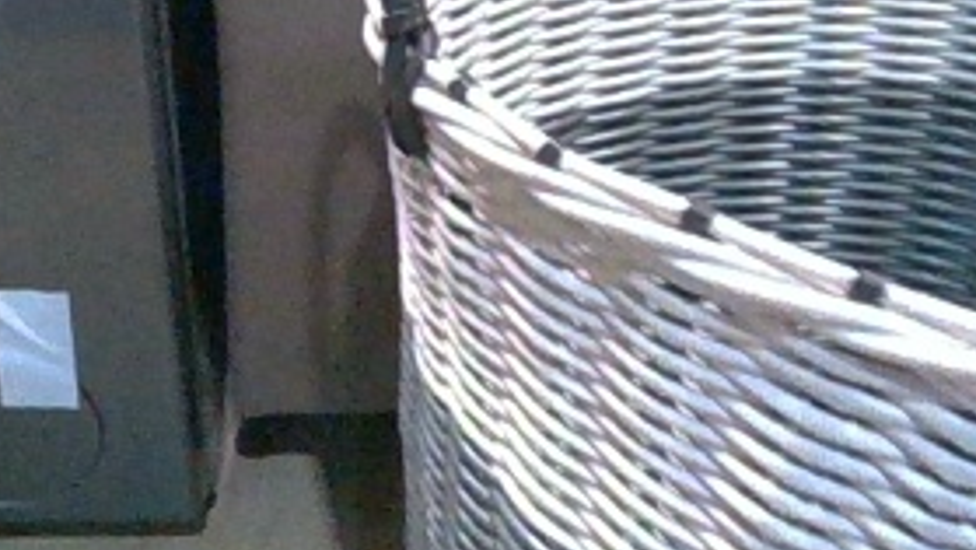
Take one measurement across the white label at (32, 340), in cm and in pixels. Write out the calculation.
Actual span: about 5.5 cm
Opposite edges: (27, 292), (39, 407)
Apparent span = sqrt((39 - 27)^2 + (407 - 292)^2) = 116 px
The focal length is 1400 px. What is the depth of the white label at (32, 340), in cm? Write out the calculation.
Distance = focal length * actual span / apparent span = 1400 * 5.5 / 116 = 66.4 cm
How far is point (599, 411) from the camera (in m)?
0.324
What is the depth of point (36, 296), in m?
0.618
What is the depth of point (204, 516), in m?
0.624
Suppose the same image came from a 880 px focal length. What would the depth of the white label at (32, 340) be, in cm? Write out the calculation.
Distance = focal length * actual span / apparent span = 880 * 5.5 / 116 = 41.7 cm
